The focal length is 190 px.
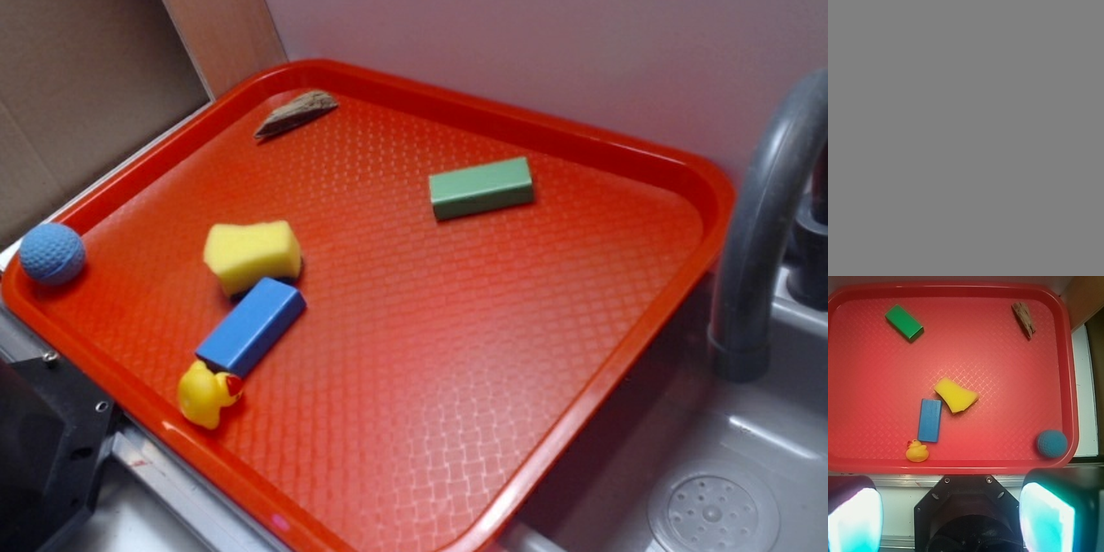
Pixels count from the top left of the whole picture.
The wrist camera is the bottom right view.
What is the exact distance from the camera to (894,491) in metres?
0.29

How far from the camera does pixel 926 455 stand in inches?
10.97

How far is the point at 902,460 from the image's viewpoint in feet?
0.94

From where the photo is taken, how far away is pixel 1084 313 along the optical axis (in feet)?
0.95

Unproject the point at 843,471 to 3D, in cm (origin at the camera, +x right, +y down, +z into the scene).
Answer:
(-18.8, 8.9, 26.6)

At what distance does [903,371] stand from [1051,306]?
0.918ft

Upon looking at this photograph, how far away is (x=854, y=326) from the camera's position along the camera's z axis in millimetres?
301

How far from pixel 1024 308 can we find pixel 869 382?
0.936 ft

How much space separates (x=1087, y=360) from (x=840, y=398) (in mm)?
428

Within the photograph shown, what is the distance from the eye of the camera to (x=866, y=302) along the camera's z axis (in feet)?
1.01

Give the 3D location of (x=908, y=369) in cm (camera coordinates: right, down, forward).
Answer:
(-9.3, -7.2, 30.3)

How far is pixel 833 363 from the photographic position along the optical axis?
0.955ft

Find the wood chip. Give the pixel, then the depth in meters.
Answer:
(1024, 320), 0.317 meters

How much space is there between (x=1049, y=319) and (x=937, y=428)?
0.27 m

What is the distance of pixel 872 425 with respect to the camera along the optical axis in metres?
0.29
